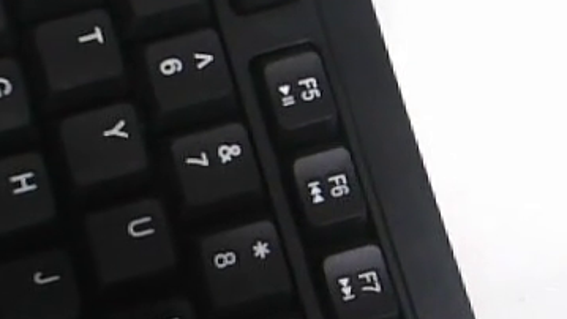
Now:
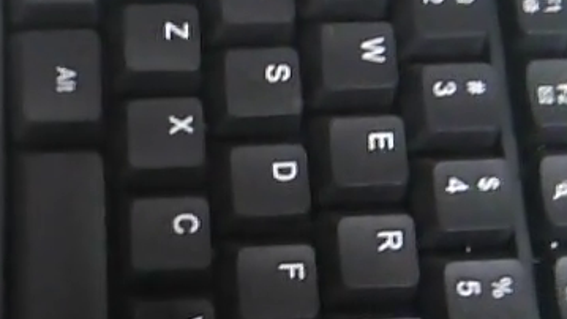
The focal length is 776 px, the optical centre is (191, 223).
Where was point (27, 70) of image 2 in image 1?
out of view
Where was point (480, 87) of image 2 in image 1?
out of view
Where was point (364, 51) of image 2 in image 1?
out of view
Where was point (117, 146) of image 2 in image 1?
out of view
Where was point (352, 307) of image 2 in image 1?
[42, 16]
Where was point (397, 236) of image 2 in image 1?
out of view
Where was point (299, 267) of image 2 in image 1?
out of view
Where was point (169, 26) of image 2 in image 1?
out of view
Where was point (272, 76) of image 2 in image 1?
out of view
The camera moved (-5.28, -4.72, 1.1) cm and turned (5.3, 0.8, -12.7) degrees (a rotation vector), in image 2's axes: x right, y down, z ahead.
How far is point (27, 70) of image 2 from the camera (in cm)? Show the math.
In image 1: out of view, so can't triangulate
Estimated depth ~ 14.8 cm
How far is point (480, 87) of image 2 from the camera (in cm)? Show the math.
In image 1: out of view, so can't triangulate
Estimated depth ~ 15.3 cm
